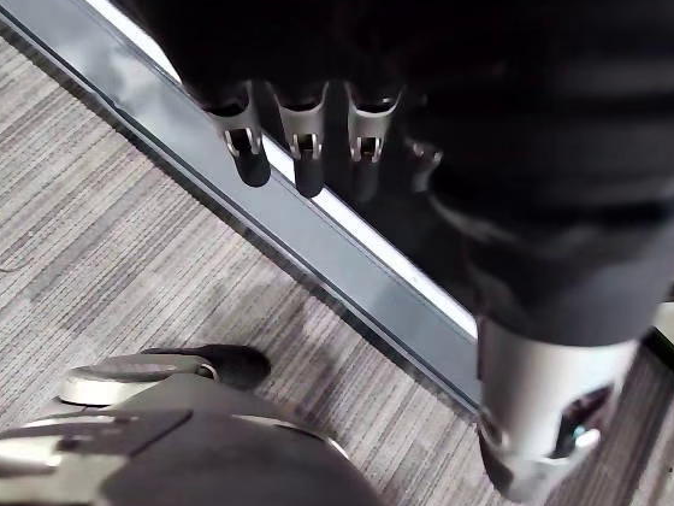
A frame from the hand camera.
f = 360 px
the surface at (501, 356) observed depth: 82mm
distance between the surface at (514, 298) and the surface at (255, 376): 520mm
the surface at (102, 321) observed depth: 519mm
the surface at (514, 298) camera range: 71mm
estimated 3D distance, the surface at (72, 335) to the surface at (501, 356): 591mm
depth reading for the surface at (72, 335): 507mm
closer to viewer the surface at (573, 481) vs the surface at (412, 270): the surface at (412, 270)
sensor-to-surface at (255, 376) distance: 535mm
